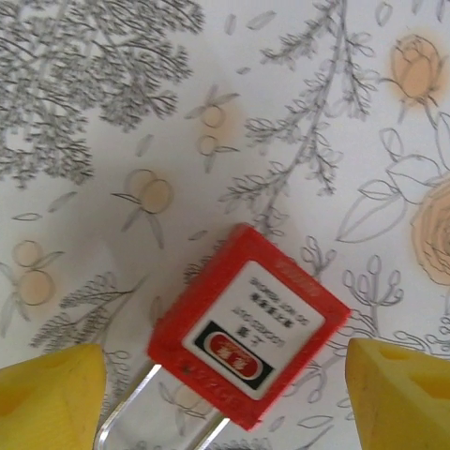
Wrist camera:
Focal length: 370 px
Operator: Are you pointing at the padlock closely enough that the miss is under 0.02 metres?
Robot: yes
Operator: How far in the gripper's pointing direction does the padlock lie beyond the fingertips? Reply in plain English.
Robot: In the pointing direction, the distance still to close between the jaws and the padlock is 0.009 metres.
